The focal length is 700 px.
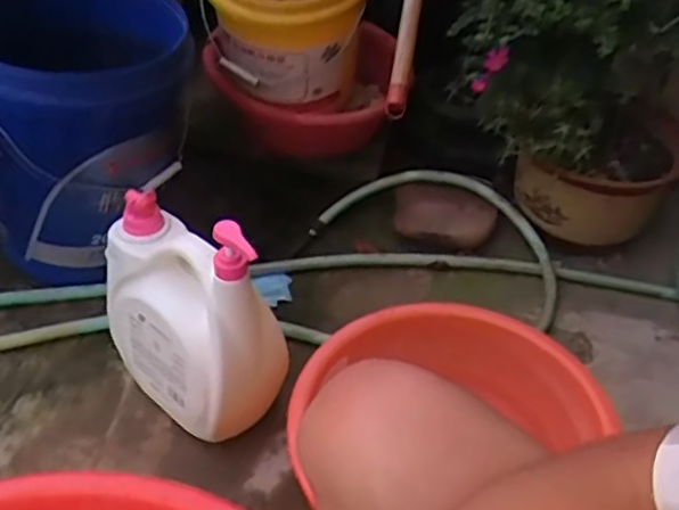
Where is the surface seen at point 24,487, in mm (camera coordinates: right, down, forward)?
(-279, 206, 623)

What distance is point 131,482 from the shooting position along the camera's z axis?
637 mm

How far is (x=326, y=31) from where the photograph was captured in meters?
1.096

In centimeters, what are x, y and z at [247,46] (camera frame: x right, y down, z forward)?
(-14.7, -33.5, 112.8)

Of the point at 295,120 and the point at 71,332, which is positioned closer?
the point at 71,332

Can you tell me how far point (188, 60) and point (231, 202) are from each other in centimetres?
22.6

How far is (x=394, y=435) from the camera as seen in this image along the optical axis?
1.135 feet

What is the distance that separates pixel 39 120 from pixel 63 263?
24.9cm

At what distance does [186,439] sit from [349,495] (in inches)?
22.88

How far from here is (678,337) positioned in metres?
1.030

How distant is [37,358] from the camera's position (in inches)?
38.44

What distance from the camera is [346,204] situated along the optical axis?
1248mm

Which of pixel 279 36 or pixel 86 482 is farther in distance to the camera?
pixel 279 36

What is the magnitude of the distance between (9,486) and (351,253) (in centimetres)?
64.0

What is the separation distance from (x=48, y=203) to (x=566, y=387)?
0.720 m

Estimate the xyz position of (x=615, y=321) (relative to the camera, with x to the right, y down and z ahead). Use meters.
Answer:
(0.409, 0.099, 1.041)

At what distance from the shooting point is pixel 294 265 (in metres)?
1.130

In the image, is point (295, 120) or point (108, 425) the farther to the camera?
point (295, 120)

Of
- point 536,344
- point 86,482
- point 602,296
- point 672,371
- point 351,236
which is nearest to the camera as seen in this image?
point 86,482

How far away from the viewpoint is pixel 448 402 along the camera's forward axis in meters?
0.366

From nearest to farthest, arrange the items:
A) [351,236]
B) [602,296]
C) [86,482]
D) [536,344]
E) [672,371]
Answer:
[86,482] < [536,344] < [672,371] < [602,296] < [351,236]

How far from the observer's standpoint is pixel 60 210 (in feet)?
3.205

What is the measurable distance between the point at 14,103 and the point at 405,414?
2.323 ft
